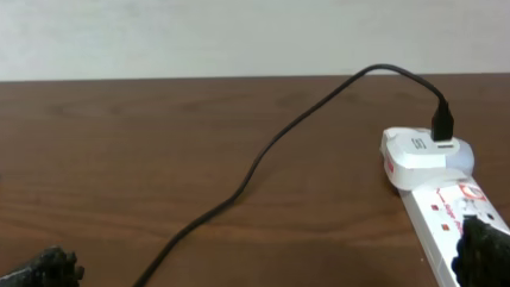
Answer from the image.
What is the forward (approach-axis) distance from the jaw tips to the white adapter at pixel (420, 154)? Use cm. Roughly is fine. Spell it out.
Twenty-one centimetres.
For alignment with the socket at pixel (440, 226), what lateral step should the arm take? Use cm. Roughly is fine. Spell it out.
Right: fourteen centimetres.
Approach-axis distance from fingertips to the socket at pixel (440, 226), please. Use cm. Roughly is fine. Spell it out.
Sixteen centimetres.
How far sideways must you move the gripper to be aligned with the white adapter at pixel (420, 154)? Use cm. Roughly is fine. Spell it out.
Right: fourteen centimetres.
